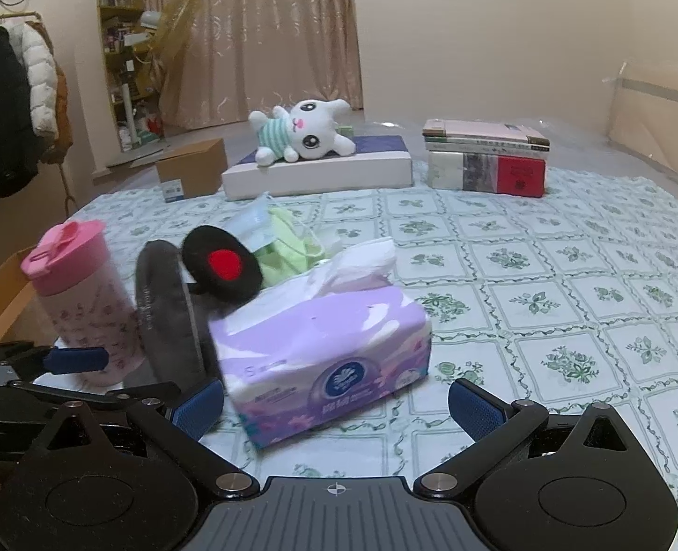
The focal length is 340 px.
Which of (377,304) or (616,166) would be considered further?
(616,166)

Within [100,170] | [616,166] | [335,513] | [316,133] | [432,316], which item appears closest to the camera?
[335,513]

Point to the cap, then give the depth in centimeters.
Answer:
[168, 314], 21.7 centimeters

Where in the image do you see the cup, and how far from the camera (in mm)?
[79,301], 235 mm

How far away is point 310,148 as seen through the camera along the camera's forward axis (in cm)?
61.5

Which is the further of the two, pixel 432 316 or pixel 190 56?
pixel 190 56

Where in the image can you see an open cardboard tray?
(0, 301)

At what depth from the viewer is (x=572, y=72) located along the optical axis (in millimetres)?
1146

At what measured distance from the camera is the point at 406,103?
134.4cm

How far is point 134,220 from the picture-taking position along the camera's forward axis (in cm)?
64.5

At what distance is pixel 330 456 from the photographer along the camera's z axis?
8.05 inches

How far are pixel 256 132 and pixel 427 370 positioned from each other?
56.4cm

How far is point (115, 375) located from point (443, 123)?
0.71 m

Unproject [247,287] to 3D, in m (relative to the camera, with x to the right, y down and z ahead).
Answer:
(-0.065, 0.008, 0.243)

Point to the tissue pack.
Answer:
(323, 342)

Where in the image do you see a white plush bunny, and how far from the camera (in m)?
(303,133), 0.602 m

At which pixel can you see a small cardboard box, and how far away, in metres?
(191, 165), 0.685 metres

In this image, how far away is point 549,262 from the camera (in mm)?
374

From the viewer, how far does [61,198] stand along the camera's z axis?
1385mm

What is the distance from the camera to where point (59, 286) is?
0.720ft

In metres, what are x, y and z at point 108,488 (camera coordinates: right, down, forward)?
(-0.041, 0.037, 0.044)

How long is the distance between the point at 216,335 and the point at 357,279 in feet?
0.33

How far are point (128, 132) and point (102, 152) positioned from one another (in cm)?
22.6
